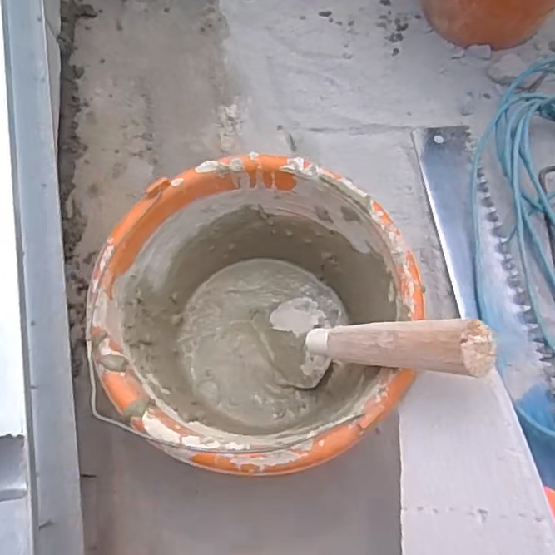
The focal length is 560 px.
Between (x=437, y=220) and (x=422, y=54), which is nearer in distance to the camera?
(x=437, y=220)

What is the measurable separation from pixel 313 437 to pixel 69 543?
0.629 feet

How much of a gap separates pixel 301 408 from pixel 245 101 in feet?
1.32

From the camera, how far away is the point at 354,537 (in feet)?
1.79

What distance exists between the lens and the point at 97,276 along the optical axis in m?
0.44

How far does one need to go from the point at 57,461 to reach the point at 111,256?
0.16 m

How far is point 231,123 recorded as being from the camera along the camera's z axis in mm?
699

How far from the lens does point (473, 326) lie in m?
0.33

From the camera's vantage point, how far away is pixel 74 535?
0.42 m

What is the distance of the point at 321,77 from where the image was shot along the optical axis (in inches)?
28.37

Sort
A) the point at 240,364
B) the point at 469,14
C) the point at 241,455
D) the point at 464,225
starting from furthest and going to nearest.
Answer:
the point at 469,14 > the point at 464,225 > the point at 240,364 > the point at 241,455

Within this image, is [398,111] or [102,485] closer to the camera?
[102,485]

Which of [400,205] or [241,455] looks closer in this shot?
[241,455]

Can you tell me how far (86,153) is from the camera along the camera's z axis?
0.69 m

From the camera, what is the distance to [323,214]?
0.49 m

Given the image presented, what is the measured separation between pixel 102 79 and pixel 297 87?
0.852ft

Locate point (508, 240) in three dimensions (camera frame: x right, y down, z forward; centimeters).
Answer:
(25.3, -4.1, 61.1)

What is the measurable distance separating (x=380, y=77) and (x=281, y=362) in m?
0.41

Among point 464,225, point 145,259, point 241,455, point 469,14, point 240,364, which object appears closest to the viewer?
point 241,455

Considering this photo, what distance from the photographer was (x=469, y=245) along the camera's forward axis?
1.990 ft

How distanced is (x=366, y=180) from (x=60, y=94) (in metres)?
0.41

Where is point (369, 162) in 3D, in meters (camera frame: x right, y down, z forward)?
(0.112, -0.140, 0.671)

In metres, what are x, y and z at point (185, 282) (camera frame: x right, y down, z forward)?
(-0.090, 0.004, 0.548)
